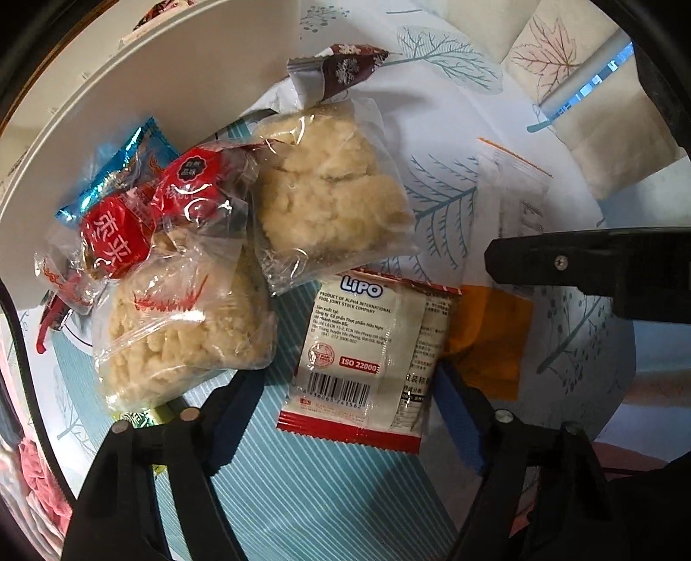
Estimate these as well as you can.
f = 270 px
[request] Find the distance between the surface at column 139, row 407 and the camera. Use a full sentence.
[reply] From the lens, the surface at column 139, row 407 is about 92 millimeters away.
[request] the depth at the surface at column 191, row 272? Use a full sentence.
[reply] The camera sees the surface at column 191, row 272 at a depth of 80 millimeters.
[request] Compute the norm of the vector from the surface at column 191, row 272 to the surface at column 286, row 175. Use a full sentence.
[reply] Going straight from the surface at column 191, row 272 to the surface at column 286, row 175 covers 50 millimeters.
[request] The surface at column 498, row 421 to the surface at column 338, row 172, how far? Use a full sentence.
[reply] The 3D distance between the surface at column 498, row 421 and the surface at column 338, row 172 comes to 105 millimeters.
[request] Estimate the camera's range to the surface at column 498, row 421. Use a full sentence.
[reply] From where the picture was taken, the surface at column 498, row 421 is about 68 millimeters away.
[request] please estimate depth for the surface at column 338, row 172
Use a full sentence.
[reply] The photo places the surface at column 338, row 172 at a depth of 95 millimeters.
